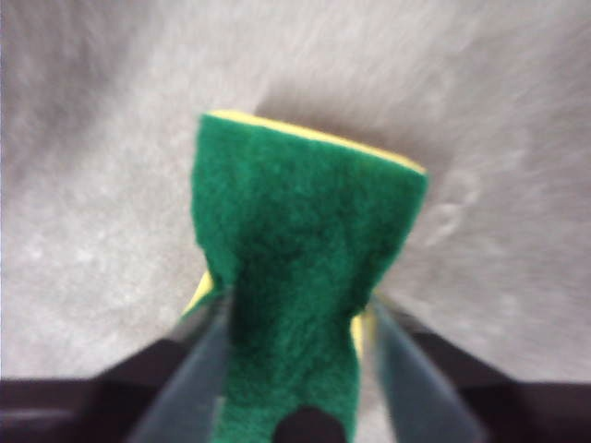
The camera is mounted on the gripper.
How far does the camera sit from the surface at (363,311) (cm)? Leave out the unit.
12.5
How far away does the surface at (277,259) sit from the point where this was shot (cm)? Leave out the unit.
11.6
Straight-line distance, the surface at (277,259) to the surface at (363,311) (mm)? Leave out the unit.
32
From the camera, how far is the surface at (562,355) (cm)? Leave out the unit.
14.7
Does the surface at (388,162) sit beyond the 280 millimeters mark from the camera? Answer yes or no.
No.
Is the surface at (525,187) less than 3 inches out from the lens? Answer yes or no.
No.
